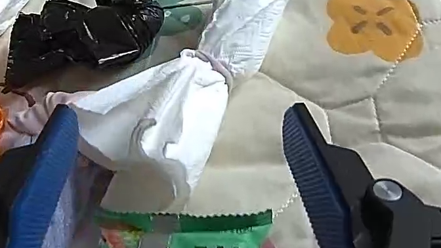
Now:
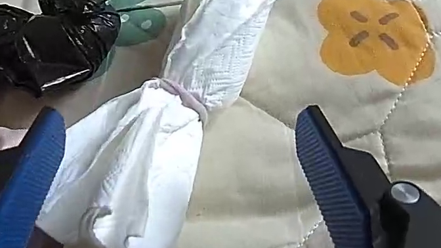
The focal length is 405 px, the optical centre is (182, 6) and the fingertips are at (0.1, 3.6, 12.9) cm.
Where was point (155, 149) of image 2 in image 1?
[189, 95]
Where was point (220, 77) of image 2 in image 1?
[243, 50]
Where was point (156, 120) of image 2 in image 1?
[191, 74]
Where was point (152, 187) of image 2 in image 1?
[186, 122]
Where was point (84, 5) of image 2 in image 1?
out of view
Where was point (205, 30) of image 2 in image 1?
[232, 14]
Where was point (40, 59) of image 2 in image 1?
[97, 40]
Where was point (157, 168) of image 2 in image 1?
[190, 111]
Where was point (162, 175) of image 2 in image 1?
[194, 117]
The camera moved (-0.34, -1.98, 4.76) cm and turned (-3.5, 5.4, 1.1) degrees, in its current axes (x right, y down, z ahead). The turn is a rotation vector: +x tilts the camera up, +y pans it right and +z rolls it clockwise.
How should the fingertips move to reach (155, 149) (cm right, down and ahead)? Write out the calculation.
Same point in image 1: (189, 95)
Lens distortion: too large to triangulate
Depth by eye ≈ 12.6 cm
Right of the camera ≈ -0.9 cm
Down from the camera ≈ 4.7 cm
Offset = (right, down, depth) - fingertips = (-0.9, 4.7, 12.6) - (0.1, 3.6, 12.9) = (-1.0, 1.1, -0.3) cm
Would the fingertips close on that exact spot? yes
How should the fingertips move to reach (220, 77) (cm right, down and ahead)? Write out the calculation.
Same point in image 1: (243, 50)
Lens distortion: small
Corrected for the turn = (243, 50) rotated by (3.5, -5.4, -1.1) degrees = (205, 24)
Disparity in y = 24 - 77 = -53 px
Pixels from centre = 24 - 6 = 18 px
Depth = (focal length × move down - pixels from centre × move ahead) / disparity = (405 × (-1.98) - 18 × 4.76) / (-53) = (-801.9 - 85.68) / (-53) = -887.58 / (-53) = 16.7 cm
Right of the camera = (x - centre x) × depth / focal length = (220 - 182) × 16.7 / 405 = 1.6 cm
Down from the camera = (y - centre y) × depth / focal length = (77 - 6) × 16.7 / 405 = 2.9 cm
Offset = (right, down, depth) - fingertips = (1.6, 2.9, 16.7) - (0.1, 3.6, 12.9) = (1.5, -0.7, 3.8) cm
Would the fingertips close on that exact spot? no
